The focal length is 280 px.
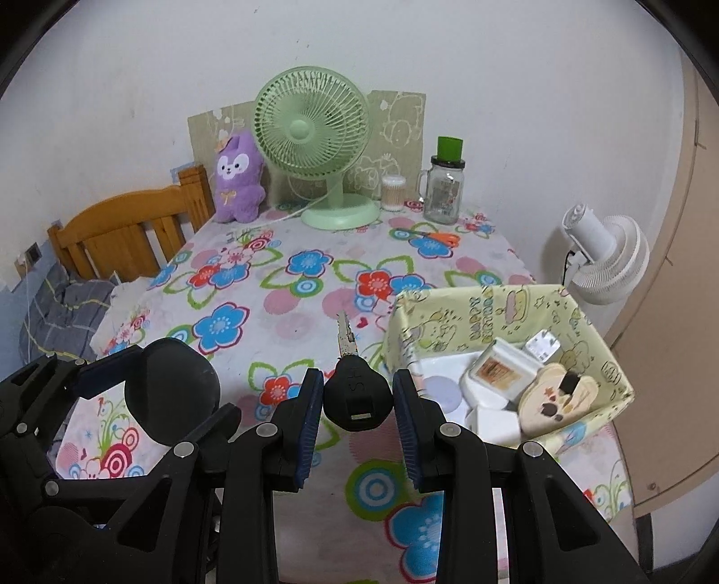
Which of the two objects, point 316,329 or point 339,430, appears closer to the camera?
point 339,430

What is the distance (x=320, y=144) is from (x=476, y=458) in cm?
45.6

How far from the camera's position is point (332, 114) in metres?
0.351

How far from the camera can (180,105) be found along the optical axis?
459 mm

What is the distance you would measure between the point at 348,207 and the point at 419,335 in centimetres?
40.0

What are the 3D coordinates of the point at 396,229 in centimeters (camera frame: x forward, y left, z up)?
(53.2, -7.8, 15.6)

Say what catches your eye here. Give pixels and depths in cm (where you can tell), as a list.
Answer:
- glass jar (445, 192)
- purple plush (238, 177): 53.0 cm
- worktop (315, 309): 36.4 cm
- yellow paper box (494, 314): 25.1 cm
- green fan (315, 134): 37.5 cm

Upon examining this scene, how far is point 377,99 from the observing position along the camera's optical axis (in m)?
0.496

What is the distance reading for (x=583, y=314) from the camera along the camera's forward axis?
0.208 metres

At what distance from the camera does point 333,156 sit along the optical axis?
40.7 cm

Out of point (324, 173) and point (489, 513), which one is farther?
point (324, 173)

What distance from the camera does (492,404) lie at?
227 millimetres

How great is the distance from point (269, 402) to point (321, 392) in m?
0.178

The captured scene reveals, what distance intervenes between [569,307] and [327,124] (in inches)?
16.35

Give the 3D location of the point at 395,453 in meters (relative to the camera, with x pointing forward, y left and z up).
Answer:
(0.222, -0.034, -0.131)

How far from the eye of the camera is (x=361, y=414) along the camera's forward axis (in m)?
0.115

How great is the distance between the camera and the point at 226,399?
263 millimetres
